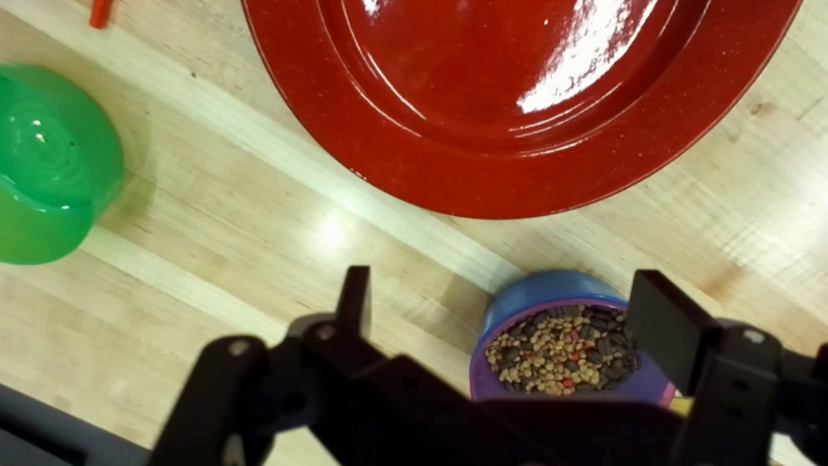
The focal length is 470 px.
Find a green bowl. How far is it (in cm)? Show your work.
Position in the image: (59, 162)
Opposite edges: (62, 76), (62, 257)
Size in pixels = 257 - 76 = 181 px
Physical size ≈ 10.5 cm
Depth = focal length · physical size / size in pixels = 470 · 10.5 / 181 = 27.3 cm
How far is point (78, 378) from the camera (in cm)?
39.2
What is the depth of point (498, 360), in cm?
32.0
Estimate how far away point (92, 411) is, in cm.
41.0
